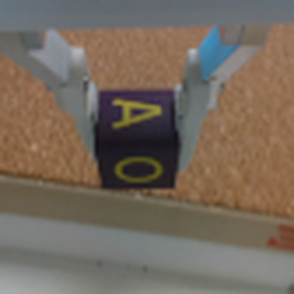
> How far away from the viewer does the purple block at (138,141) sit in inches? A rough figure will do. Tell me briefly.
Somewhere near 7 in.
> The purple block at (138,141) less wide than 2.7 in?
yep
